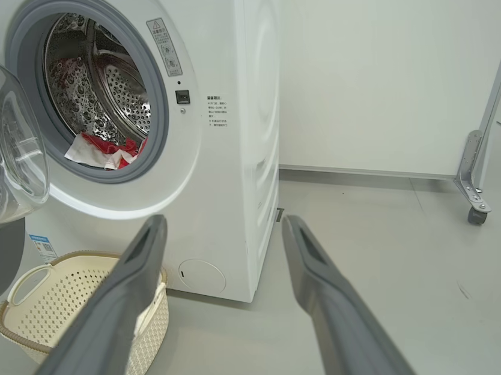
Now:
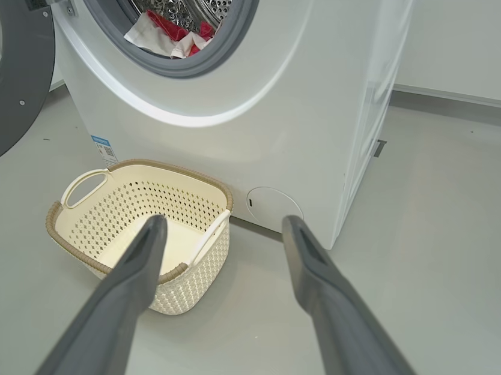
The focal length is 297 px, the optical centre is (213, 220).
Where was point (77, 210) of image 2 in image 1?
[23, 306]
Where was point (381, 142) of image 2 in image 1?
[280, 209]
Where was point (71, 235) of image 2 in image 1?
[18, 331]
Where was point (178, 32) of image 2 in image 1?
[109, 147]
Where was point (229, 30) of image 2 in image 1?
[148, 152]
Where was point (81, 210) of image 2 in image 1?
[26, 306]
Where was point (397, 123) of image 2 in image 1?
[290, 194]
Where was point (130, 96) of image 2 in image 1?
[69, 199]
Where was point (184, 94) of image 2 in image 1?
[117, 195]
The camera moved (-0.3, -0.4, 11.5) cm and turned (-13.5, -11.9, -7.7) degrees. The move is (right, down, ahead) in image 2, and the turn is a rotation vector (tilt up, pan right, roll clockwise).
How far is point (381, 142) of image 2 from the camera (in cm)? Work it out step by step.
Same point in image 1: (280, 209)
Lens distortion: small
With the camera's turn undone = (280, 209) rotated by (13.5, 11.9, 7.7) degrees = (359, 148)
Shift in x = 359 - 381 = -22 px
Pixels from centre = 359 - 213 = 146 px
Depth = (focal length * move right - pixels from centre * move ahead) / shift = (297 * (-0.3) - 146 * 11.5) / (-22) = (-89.1 - 1679) / (-22) = -1768.1 / (-22) = 80.4 cm
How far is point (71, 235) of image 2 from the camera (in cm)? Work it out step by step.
Same point in image 1: (18, 331)
Lens distortion: small
With the camera's turn undone = (18, 331) rotated by (13.5, 11.9, 7.7) degrees = (96, 230)
Shift in x = 96 - 71 = 25 px
Pixels from centre = 96 - 213 = -117 px
Depth = (focal length * move right - pixels from centre * move ahead) / shift = (297 * (-0.3) - (-117) * 11.5) / 25 = (-89.1 - (-1345.5)) / 25 = 1256.4 / 25 = 50.3 cm
